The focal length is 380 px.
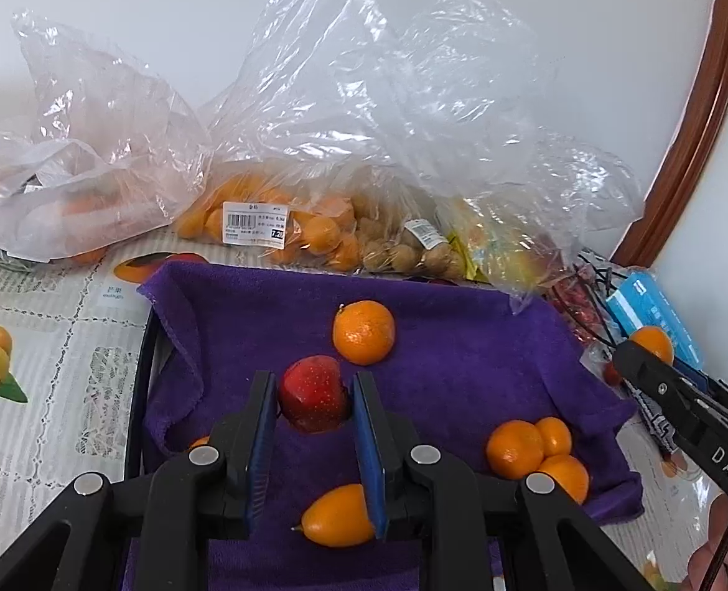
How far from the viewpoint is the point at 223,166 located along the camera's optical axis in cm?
19.1

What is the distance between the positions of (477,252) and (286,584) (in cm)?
29.2

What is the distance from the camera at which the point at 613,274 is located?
0.479 m

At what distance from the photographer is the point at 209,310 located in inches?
9.59

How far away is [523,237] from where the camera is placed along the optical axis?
268mm

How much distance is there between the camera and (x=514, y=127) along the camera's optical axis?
0.212 meters

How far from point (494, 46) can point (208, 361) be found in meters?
0.308

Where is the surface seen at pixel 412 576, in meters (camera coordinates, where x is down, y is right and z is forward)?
(0.127, 0.027, 0.140)

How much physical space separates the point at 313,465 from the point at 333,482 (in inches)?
0.61

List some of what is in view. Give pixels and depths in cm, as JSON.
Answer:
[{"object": "oval kumquat", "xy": [336, 516], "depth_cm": 15.9}, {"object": "lone mandarin", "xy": [362, 332], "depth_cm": 24.4}, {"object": "red apple", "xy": [313, 393], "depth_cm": 10.7}, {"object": "purple towel", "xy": [443, 351], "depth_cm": 30.2}]

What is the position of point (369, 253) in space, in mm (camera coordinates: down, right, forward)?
(-37, 5, 337)

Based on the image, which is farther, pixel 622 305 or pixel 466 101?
pixel 622 305

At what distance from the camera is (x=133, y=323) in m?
0.226

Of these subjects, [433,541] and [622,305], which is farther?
[622,305]

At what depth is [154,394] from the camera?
179 mm

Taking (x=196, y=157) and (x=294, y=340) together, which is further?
(x=294, y=340)

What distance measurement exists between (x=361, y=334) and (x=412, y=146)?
0.421ft

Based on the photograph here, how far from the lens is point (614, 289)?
0.445m
